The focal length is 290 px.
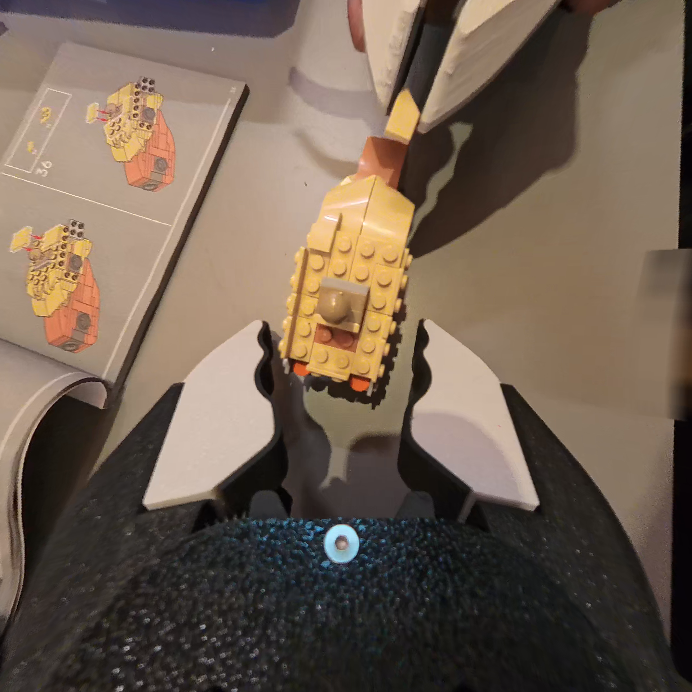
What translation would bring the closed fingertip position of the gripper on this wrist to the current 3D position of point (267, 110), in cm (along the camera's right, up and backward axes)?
(-4.5, 12.6, -2.6)

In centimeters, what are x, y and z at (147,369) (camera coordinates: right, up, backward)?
(-10.3, -1.2, -15.1)

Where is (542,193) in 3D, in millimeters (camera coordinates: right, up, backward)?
(102, 79, -150)

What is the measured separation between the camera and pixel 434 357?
0.328 feet

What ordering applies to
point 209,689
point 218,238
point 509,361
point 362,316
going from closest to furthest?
point 209,689, point 362,316, point 509,361, point 218,238

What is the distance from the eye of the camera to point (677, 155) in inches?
5.82

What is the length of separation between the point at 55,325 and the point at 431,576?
20.3 cm

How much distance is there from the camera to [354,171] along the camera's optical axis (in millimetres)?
159

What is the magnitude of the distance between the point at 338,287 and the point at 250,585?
0.251 ft

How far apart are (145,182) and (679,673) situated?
1.142 ft

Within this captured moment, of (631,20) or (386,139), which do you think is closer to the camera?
(386,139)

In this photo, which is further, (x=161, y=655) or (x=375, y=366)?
(x=375, y=366)

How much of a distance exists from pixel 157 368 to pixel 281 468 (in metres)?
0.112

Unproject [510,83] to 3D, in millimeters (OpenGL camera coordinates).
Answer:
(91, 145, -161)

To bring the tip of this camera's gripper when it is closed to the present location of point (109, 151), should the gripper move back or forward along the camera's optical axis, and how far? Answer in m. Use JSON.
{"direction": "forward", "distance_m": 0.025}

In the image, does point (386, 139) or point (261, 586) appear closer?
point (261, 586)

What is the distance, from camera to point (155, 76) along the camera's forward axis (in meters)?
0.174

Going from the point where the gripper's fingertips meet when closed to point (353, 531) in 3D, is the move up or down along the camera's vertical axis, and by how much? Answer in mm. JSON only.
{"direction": "down", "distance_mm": 43}

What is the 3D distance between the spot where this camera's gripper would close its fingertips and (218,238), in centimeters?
8.6

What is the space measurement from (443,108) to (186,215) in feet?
0.445

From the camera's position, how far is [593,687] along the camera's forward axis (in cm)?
3.6

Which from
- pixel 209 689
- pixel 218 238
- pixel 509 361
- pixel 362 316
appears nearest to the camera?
pixel 209 689

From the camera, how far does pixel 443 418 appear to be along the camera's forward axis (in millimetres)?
78

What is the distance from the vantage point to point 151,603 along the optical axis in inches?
1.67

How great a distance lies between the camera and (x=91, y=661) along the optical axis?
0.123 feet

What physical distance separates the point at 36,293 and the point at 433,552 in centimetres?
22.0

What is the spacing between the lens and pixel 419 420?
3.02 inches
